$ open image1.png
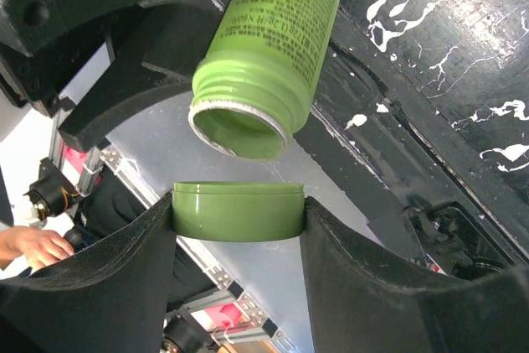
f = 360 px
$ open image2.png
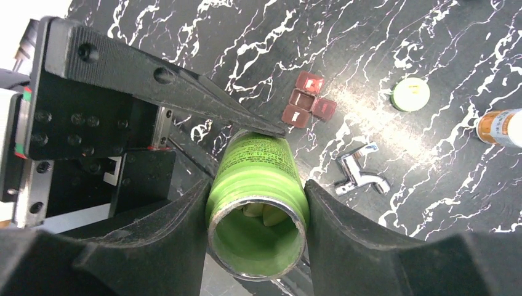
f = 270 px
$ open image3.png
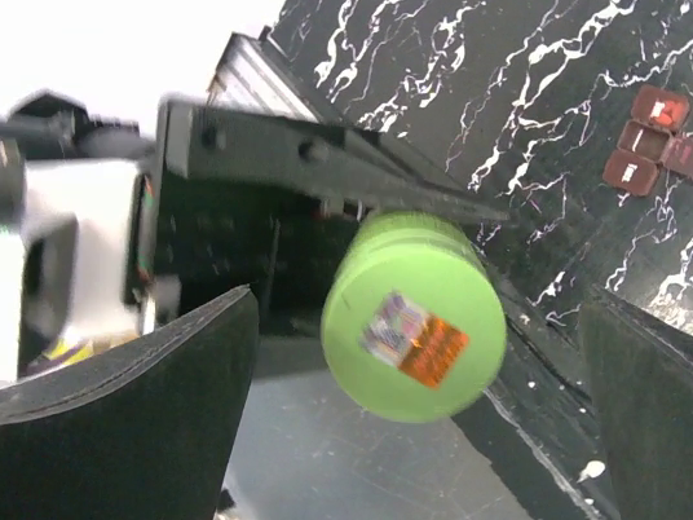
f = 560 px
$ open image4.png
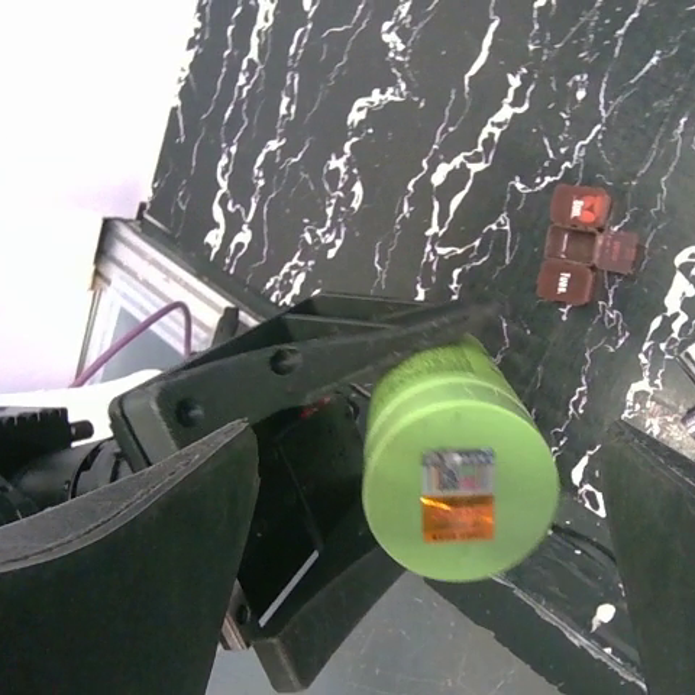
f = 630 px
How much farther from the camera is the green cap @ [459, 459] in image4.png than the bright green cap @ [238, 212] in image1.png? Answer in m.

0.040 m.

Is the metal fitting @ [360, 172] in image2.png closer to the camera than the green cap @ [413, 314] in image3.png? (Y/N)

N.

